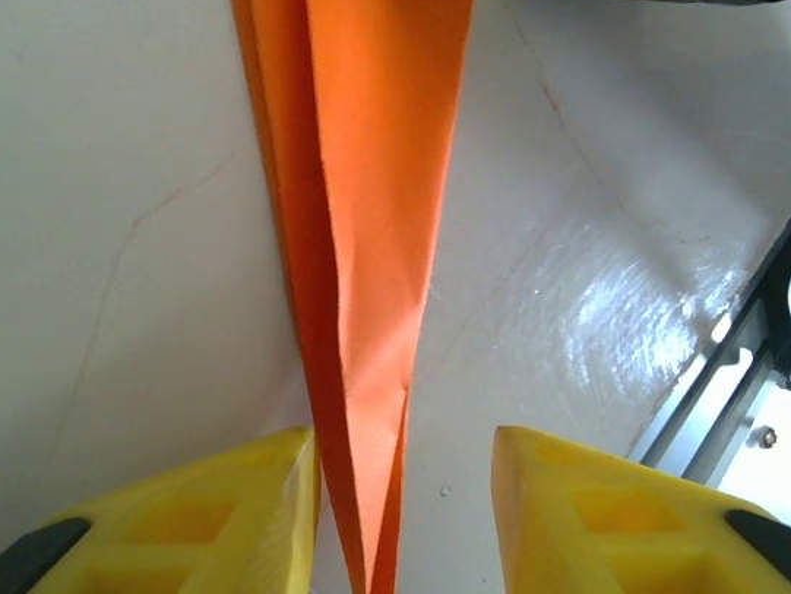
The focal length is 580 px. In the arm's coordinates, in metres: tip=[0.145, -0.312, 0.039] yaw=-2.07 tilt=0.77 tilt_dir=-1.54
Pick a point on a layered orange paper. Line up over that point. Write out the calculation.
Layered orange paper: at (354, 44)
Going straight down, the gripper lands at: (337, 420)
Offset right in the picture ≈ 0.006 m
Offset up in the picture ≈ 0.070 m
Picture right, in the arm's axes = (cos(yaw), sin(yaw)) = (cos(-2.07), sin(-2.07)) = (-0.479, -0.878)
Picture up, in the arm's axes = (-sin(yaw), cos(yaw)) = (0.878, -0.479)
Move = offset right × picture right + offset up × picture up = 0.006 × (-0.479, -0.878) + 0.070 × (0.878, -0.479) = (0.059, -0.039) m
Goal = tip + move = (0.145, -0.312) + (0.059, -0.039) = (0.204, -0.351) m
Length of the move = √(0.059² + (-0.039)²) = 0.071 m
Lined up to begin with (within 0.02 m)? 0.071 ≥ 0.02, so no
